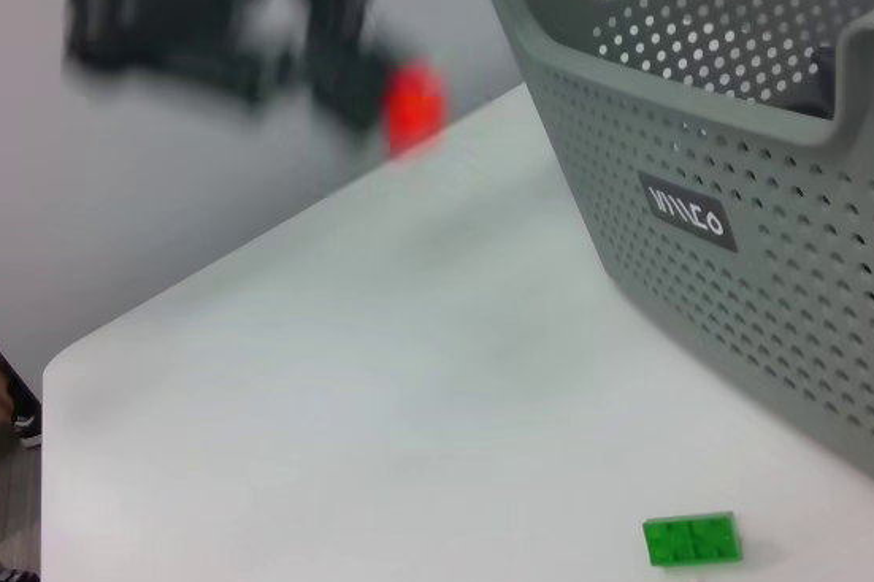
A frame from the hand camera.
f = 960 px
- the green block seen at 695,539 length estimate: 3.1 centimetres
- width across the green block seen at 695,539: 1.7 centimetres
